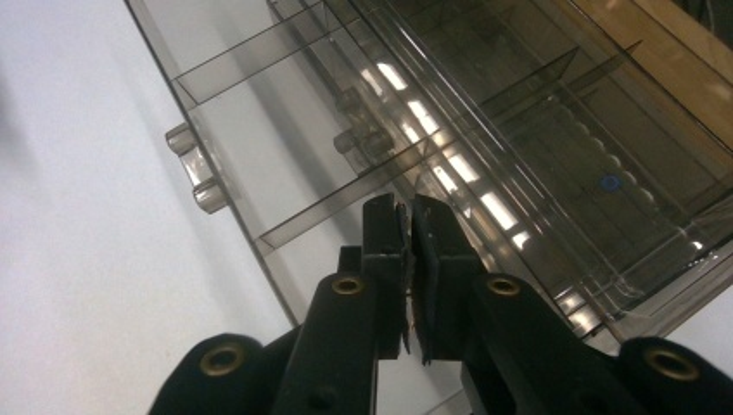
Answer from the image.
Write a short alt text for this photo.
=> A black gripper hovers over a clear plastic compartment box on a white surface.
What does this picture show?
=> It shows a dark two-fingered gripper pointing at a transparent, divided plastic container that rests on a white surface, with a wooden surface in the upper right corner.
What's the depth of the point at (279, 351) in this frame, in millimetres? Just the number.
=> 68
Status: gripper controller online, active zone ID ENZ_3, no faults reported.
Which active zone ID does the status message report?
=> The active zone ID is ENZ_3.
depth of the point at (111, 125)
Use millimetres. Just the number.
=> 233
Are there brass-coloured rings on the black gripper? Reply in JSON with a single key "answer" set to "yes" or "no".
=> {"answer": "yes"}
If I'm looking through this camera, how far away is the thin dividers at (346, 196), in millimetres? Just the number.
=> 211
